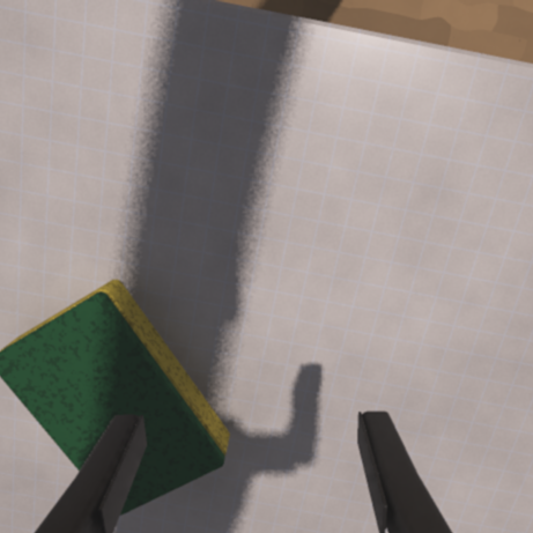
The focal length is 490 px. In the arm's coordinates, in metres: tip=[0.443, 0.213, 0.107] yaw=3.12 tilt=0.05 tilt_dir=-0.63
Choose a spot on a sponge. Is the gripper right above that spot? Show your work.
Sponge: pixel (109, 379)
Where the gripper would land: (267, 314)
Gap right in the picture: about -0.075 m
Gap up in the picture: about -0.023 m
Picture right, in the arm's axes = (cos(yaw), sin(yaw)) = (cos(3.12), sin(3.12)) = (-1.000, 0.022)
Picture up, in the arm's axes = (-sin(yaw), cos(yaw)) = (-0.022, -1.000)
Move = gap right * picture right + gap up * picture up = -0.075 * (-1.000, 0.022) + (-0.023) * (-0.022, -1.000) = (0.076, 0.021) m
Goal = tip + move = (0.443, 0.213) + (0.076, 0.021) = (0.519, 0.234) m
Length of the move = sqrt(0.076^2 + 0.021^2) = 0.079 m
Lined up (within 0.02 m)? 0.079 >= 0.02, so no
